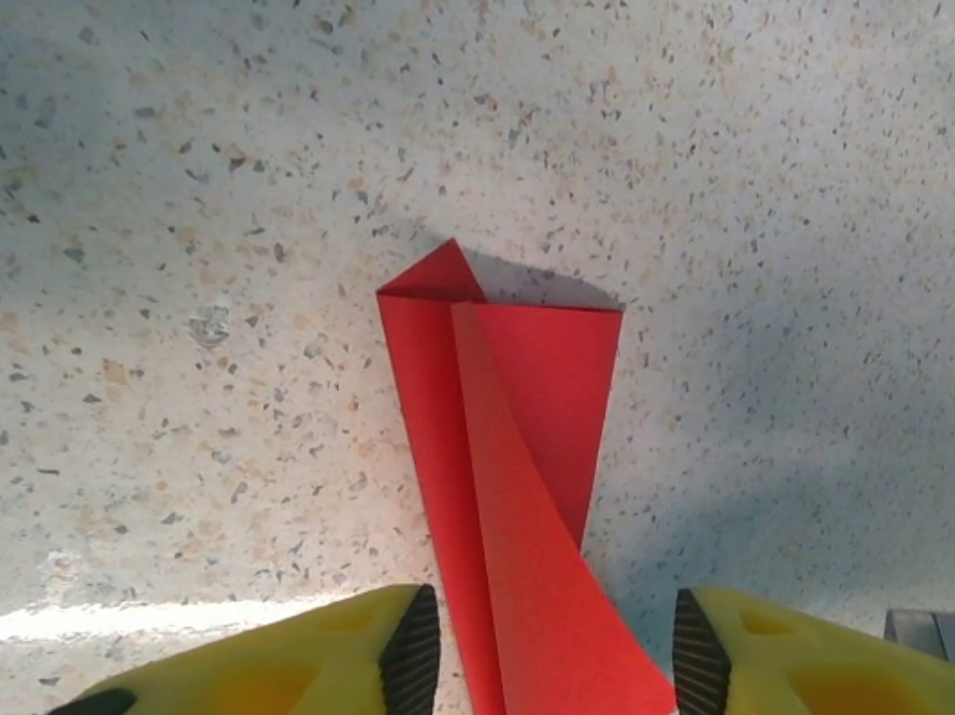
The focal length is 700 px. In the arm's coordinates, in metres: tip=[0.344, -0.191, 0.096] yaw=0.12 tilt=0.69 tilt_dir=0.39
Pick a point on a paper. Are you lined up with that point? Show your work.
Paper: pixel (510, 474)
Spot straight below the gripper: (321, 427)
Error right in the picture ≈ 0.036 m
Error up in the picture ≈ -0.013 m
Picture right, in the arm's axes = (cos(yaw), sin(yaw)) = (cos(0.12), sin(0.12)) = (0.993, 0.120)
Picture up, in the arm's axes = (-sin(yaw), cos(yaw)) = (-0.120, 0.993)
Move = error right · picture right + error up · picture up = 0.036 · (0.993, 0.120) + (-0.013) · (-0.120, 0.993) = (0.037, -0.009) m
Goal = tip + move = (0.344, -0.191) + (0.037, -0.009) = (0.381, -0.200) m
Distance to move = √(0.037² + (-0.009)²) = 0.038 m
Lined up (within 0.02 m)? 0.038 ≥ 0.02, so no
